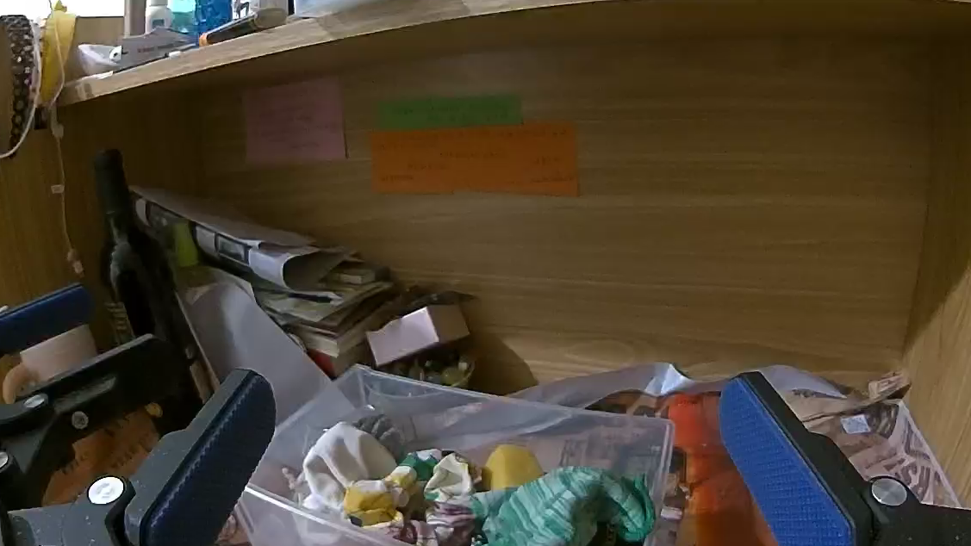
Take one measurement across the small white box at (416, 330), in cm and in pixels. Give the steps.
Actual span ≈ 9.2 cm
Opposite edges: (371, 347), (462, 315)
Span in pixels = √((462 - 371)² + (347 - 315)²) = 96 px
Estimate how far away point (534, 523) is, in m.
0.24
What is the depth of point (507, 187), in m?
0.48
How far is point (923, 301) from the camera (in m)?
0.34
